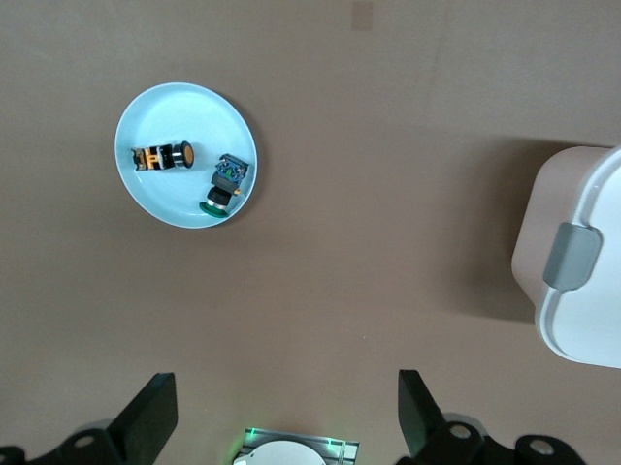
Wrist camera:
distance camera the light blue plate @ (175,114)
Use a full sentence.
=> The image puts the light blue plate @ (175,114) at a depth of 479 mm.
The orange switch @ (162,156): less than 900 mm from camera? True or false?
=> true
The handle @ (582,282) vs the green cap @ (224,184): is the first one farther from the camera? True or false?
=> false
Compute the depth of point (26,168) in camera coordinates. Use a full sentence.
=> Point (26,168) has a depth from the camera of 516 mm.
